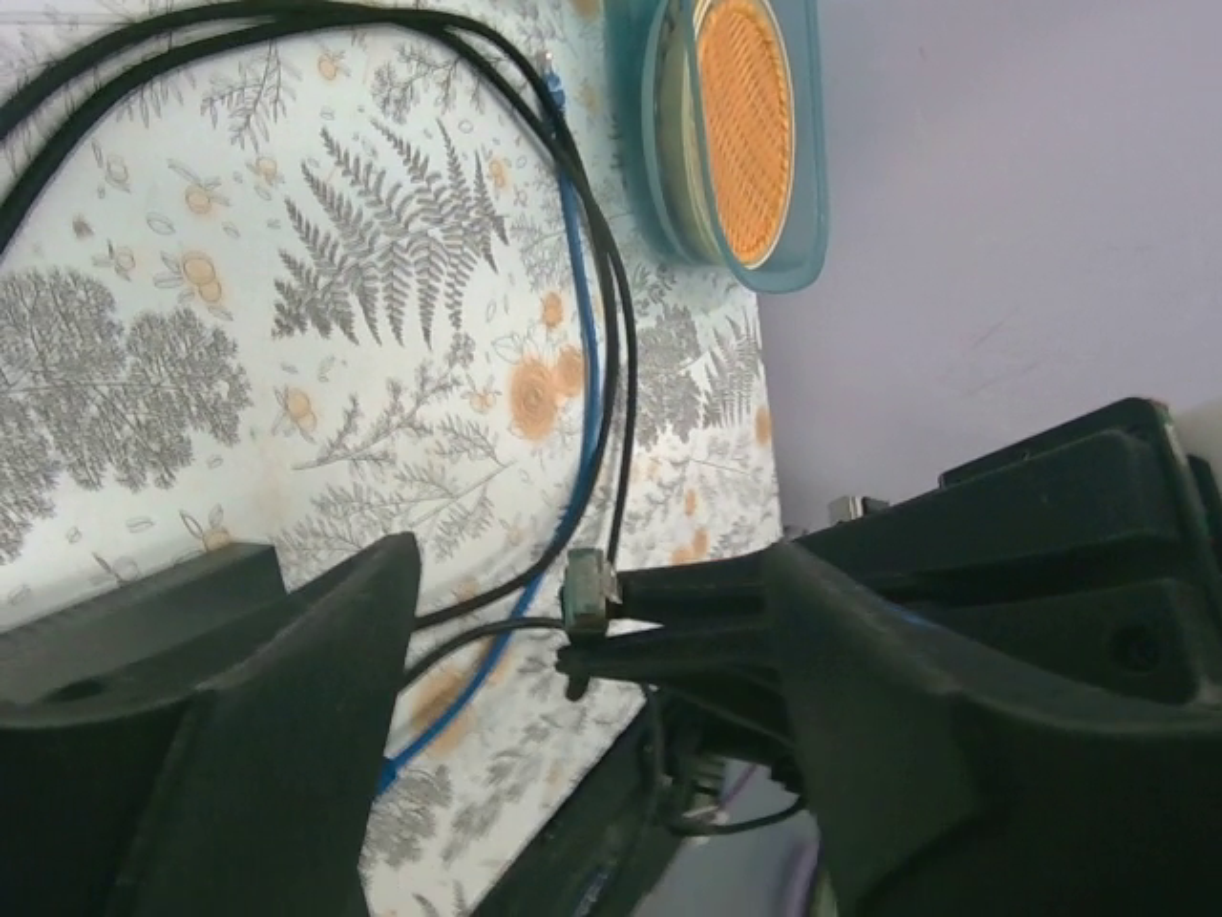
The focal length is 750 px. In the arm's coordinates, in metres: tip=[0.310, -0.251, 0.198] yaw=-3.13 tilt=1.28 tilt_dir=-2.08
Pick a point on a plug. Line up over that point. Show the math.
Plug: pixel (592, 589)
Where the gripper would land: (125, 547)
Error right in the image ≈ 0.007 m
Error up in the image ≈ -0.007 m
Image right, in the arm's axes = (cos(yaw), sin(yaw)) = (cos(-3.13), sin(-3.13)) = (-1.000, -0.012)
Image up, in the arm's axes = (-sin(yaw), cos(yaw)) = (0.012, -1.000)
Move = error right × image right + error up × image up = 0.007 × (-1.000, -0.012) + (-0.007) × (0.012, -1.000) = (-0.007, 0.007) m
Target = tip + move = (0.310, -0.251) + (-0.007, 0.007) = (0.303, -0.244) m
Distance to move = √((-0.007)² + 0.007²) = 0.010 m
Lined up already (within 0.02 m)? 0.010 < 0.02, so yes
